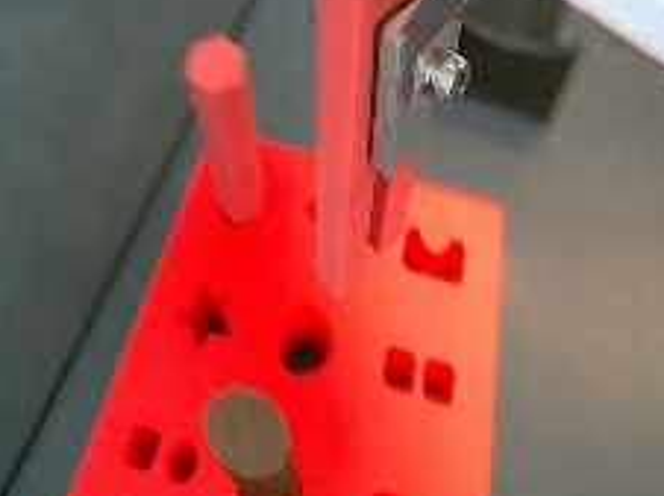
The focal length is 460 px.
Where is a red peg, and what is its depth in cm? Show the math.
Pixel: (224, 124)
Endpoints: (202, 132), (255, 125)
Apparent size = √((255 − 202)² + (132 − 125)²) = 53 px
Physical size ≈ 3.1 cm
Depth = focal length × physical size / apparent size = 460 × 3.1 / 53 = 26.9 cm
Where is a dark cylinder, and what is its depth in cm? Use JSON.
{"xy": [254, 453], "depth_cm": 17.2}
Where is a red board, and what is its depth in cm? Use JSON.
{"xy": [459, 394], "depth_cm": 28.3}
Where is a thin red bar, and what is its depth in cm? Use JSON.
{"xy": [351, 130], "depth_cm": 12.9}
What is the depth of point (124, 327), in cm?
34.9
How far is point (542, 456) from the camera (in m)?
0.317
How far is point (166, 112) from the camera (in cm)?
41.2
